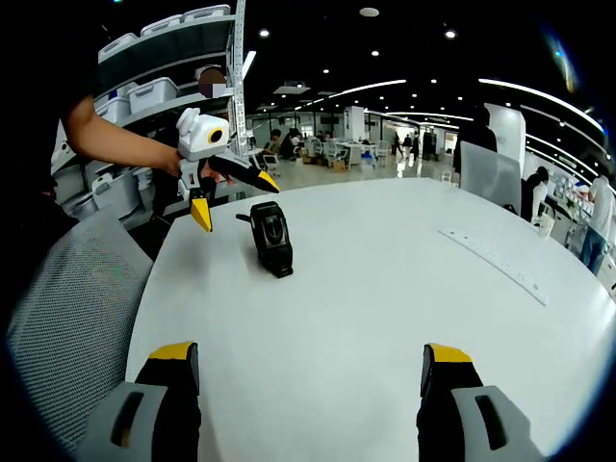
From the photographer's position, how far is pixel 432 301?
213 mm

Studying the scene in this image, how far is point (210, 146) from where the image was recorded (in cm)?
25.7

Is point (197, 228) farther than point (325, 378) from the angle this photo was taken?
Yes

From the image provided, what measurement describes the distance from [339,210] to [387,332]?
0.356 meters

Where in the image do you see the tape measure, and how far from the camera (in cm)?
[269, 237], 27.2 cm

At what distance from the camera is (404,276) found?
0.256 m

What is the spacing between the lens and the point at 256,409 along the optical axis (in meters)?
0.124

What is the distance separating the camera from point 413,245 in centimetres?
32.2

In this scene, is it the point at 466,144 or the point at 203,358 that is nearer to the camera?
the point at 203,358

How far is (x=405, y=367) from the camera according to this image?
0.490 ft

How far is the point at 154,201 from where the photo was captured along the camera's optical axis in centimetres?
92.2

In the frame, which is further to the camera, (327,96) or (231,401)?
(327,96)

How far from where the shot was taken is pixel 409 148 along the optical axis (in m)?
4.844

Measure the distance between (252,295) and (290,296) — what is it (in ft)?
0.164

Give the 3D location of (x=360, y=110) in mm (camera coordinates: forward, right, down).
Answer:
(4846, 1421, -3892)

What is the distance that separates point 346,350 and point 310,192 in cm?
56.3

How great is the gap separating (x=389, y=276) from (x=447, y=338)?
0.383ft

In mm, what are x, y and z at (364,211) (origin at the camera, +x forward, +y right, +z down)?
(480, 129, -81)
